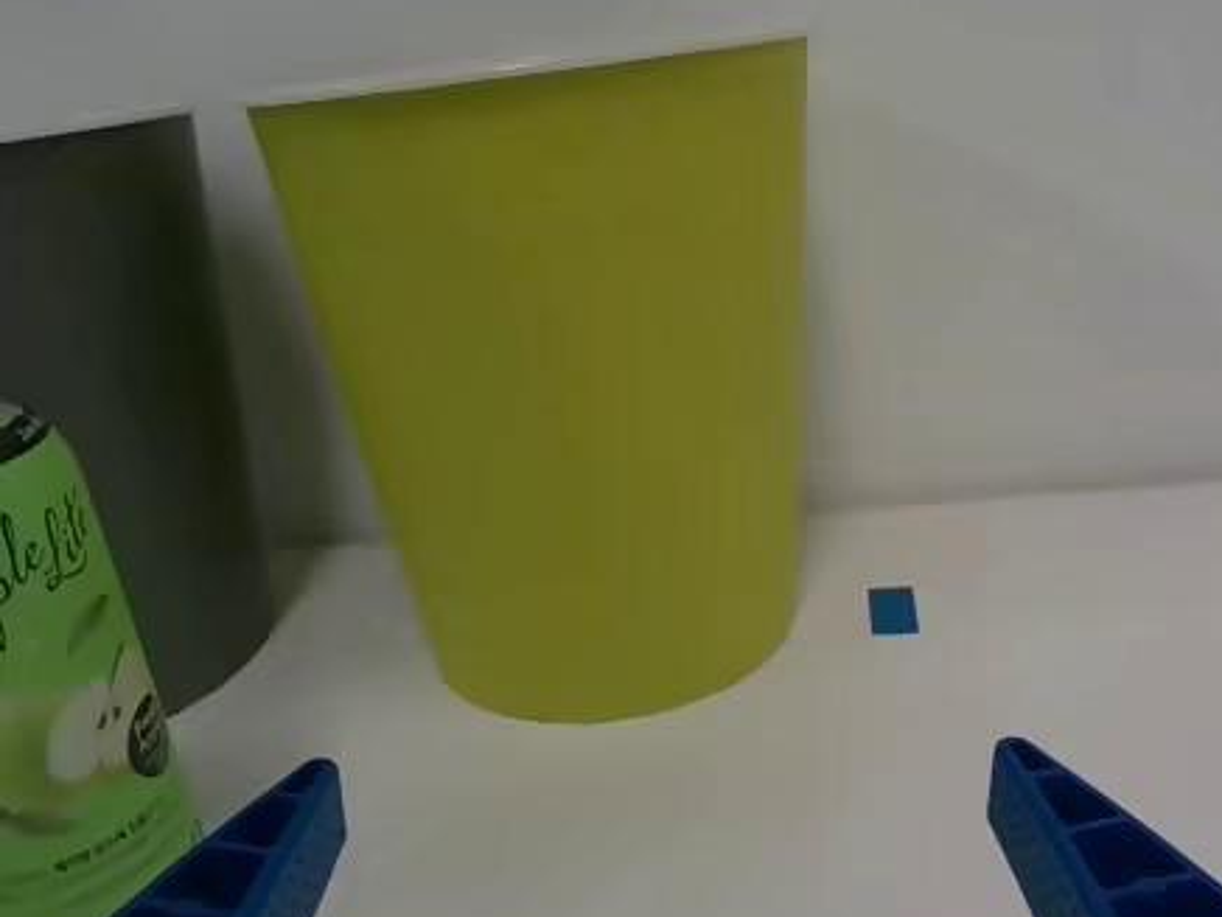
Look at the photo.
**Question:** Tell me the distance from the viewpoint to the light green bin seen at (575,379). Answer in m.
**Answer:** 0.351 meters.

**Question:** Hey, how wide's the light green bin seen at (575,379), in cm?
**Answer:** 16.9 centimeters.

